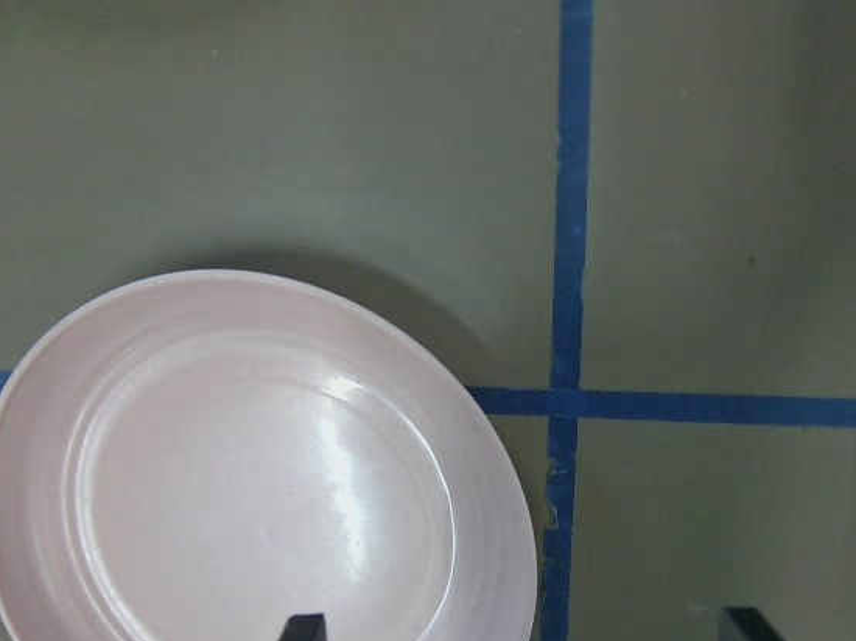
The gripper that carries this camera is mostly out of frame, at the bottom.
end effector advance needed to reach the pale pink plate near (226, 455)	11 cm
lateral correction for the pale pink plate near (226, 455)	left
